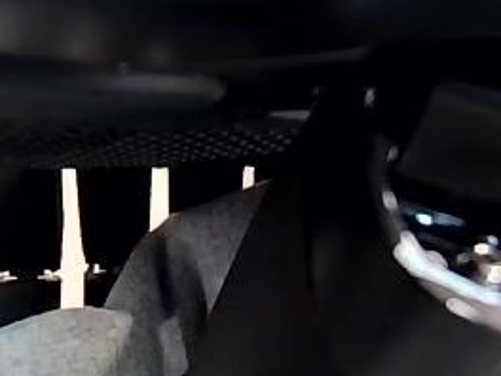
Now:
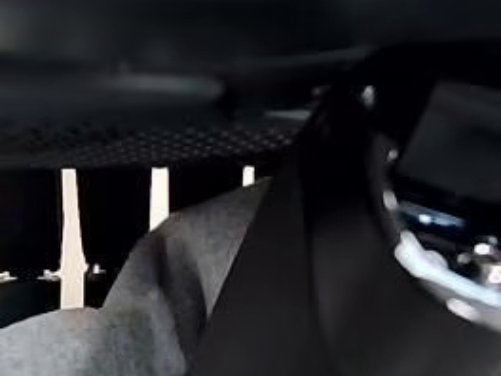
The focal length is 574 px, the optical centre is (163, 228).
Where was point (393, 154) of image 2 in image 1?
on the gripper
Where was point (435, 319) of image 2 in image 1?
on the gripper
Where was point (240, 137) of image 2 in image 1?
on the gripper
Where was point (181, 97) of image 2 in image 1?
on the gripper
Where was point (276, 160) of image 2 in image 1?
on the gripper
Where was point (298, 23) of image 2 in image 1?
on the gripper
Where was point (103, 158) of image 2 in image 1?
on the gripper
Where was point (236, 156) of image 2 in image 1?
on the gripper
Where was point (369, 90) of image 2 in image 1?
on the gripper
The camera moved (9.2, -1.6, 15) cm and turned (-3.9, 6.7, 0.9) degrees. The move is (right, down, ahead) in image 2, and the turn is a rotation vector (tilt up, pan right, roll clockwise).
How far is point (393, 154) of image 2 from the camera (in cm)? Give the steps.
Match in image 1: it moves with the camera, so can't triangulate
Depth by eye ≈ 6.8 cm
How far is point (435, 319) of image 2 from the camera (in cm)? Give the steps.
Match in image 1: it moves with the camera, so can't triangulate
Depth by eye ≈ 6.7 cm
